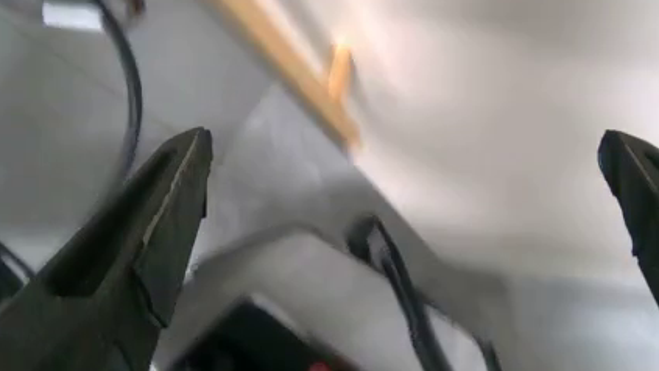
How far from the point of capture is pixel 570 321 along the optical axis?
2.109 feet

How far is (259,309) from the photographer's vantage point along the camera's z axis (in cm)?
58.7

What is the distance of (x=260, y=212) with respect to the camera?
0.899 meters

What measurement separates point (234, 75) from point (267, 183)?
19.4 centimetres

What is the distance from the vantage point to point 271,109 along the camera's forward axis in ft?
3.086

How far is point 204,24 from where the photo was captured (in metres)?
0.784

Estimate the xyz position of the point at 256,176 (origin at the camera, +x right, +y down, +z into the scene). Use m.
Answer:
(-0.128, -0.016, 0.922)

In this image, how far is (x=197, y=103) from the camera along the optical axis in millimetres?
828

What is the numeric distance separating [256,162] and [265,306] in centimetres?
39.2

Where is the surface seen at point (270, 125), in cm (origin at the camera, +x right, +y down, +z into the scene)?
(-10.5, -11.1, 93.5)

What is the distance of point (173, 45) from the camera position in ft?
2.453

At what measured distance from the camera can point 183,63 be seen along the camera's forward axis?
0.769 metres

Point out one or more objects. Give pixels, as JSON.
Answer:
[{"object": "handle", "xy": [248, 3]}]
